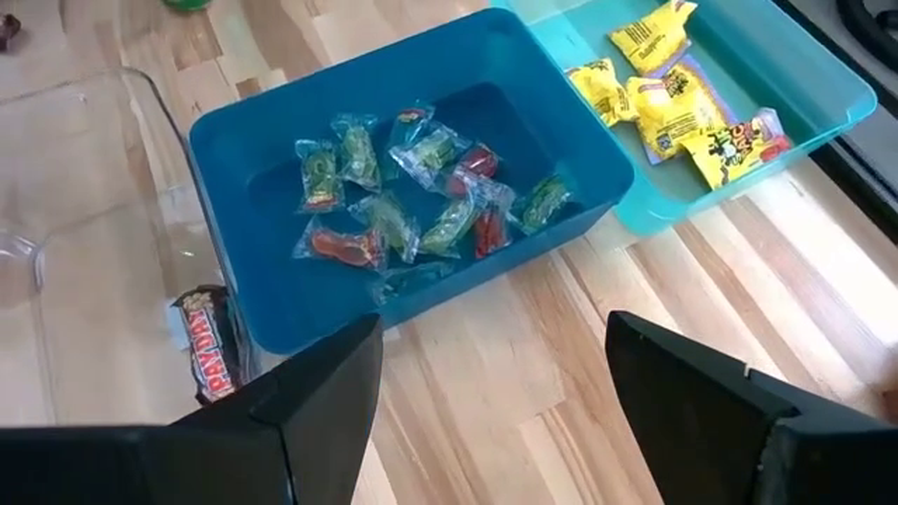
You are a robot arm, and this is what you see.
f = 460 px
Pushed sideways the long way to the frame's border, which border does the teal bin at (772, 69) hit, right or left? left
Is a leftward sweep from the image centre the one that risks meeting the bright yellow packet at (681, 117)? no
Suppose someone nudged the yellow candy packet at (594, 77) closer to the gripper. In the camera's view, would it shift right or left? left
